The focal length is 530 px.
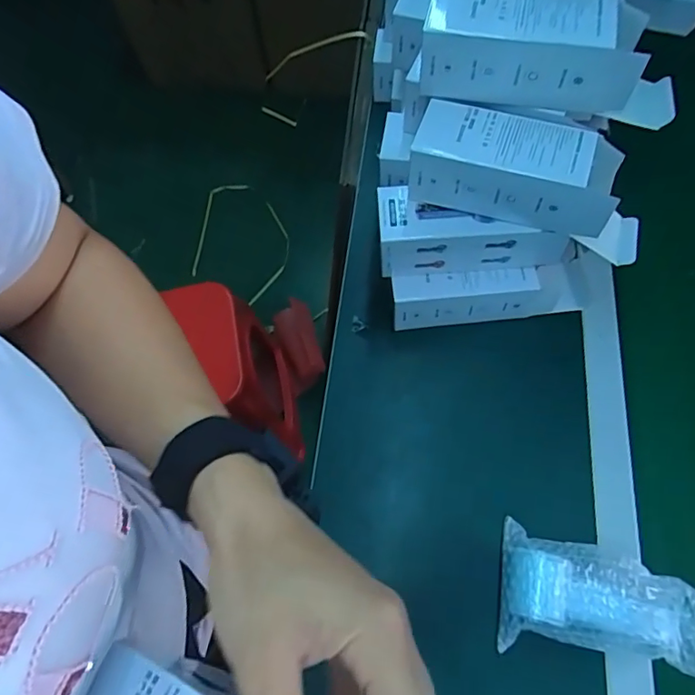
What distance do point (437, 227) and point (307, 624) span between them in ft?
1.40

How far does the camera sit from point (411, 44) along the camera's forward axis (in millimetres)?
604

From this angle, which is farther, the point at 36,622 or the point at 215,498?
the point at 215,498

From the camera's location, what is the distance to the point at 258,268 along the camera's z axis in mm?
1875

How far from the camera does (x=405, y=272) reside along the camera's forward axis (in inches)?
23.38

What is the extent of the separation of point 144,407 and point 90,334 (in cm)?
5.6

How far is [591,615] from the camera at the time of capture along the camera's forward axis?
453mm

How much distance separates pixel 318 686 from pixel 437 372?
45.1 centimetres

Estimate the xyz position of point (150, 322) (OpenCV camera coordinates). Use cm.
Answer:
(-11.8, -1.5, 31.9)

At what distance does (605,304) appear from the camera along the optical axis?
2.100 feet

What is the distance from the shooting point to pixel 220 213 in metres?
1.78

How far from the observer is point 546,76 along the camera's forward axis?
0.48 metres

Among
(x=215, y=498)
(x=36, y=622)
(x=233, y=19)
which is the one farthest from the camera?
(x=233, y=19)

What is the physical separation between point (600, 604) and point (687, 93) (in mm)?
674

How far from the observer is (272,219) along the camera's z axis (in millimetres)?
1754

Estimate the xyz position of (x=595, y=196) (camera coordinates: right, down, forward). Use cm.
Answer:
(22.3, -13.6, 47.3)

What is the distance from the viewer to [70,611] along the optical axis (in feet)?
0.57

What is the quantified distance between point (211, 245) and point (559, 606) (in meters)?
1.68

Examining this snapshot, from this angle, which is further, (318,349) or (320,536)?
(318,349)

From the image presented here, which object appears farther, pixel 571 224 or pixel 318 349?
pixel 318 349

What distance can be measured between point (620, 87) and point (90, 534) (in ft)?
1.73

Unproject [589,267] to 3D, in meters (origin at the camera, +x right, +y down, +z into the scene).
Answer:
(0.304, -0.101, 0.663)

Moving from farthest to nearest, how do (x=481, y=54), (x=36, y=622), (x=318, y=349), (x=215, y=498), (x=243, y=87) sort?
(x=243, y=87)
(x=318, y=349)
(x=481, y=54)
(x=215, y=498)
(x=36, y=622)
